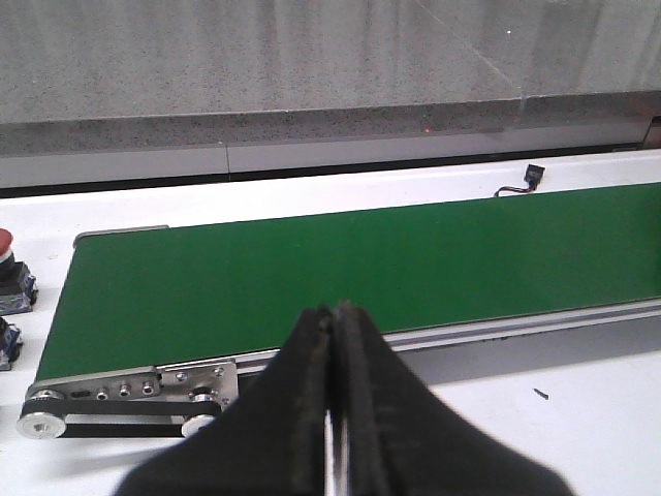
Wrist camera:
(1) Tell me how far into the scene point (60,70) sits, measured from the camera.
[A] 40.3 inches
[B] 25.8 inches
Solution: B
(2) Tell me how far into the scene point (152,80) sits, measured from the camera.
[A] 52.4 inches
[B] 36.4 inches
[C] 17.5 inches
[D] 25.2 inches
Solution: D
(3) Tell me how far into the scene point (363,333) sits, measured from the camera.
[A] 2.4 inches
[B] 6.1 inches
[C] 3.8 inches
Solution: C
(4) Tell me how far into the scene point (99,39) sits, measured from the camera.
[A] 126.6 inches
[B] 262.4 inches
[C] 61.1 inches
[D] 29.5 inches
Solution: D
